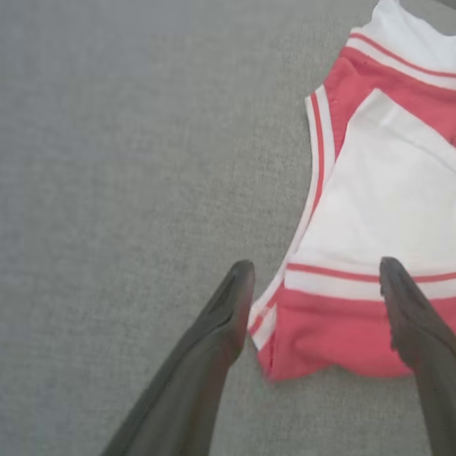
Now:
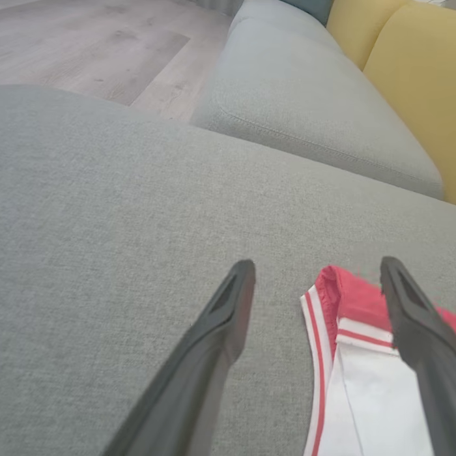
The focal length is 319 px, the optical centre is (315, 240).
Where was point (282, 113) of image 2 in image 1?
out of view
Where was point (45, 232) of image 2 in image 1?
[159, 40]
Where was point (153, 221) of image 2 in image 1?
[263, 39]
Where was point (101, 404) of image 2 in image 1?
[244, 211]
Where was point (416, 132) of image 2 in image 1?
out of view
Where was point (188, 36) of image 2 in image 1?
out of view
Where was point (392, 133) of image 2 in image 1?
out of view
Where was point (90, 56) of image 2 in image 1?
out of view
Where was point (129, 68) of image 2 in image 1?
out of view
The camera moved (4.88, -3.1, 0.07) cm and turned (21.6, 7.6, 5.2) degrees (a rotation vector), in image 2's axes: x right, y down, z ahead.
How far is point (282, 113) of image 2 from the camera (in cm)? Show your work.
Match in image 1: out of view, so can't triangulate
Depth by eye ≈ 60.4 cm
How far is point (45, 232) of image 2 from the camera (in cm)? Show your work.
Match in image 1: (159, 40)
Lens distortion: too large to triangulate
Depth by eye ≈ 20.6 cm
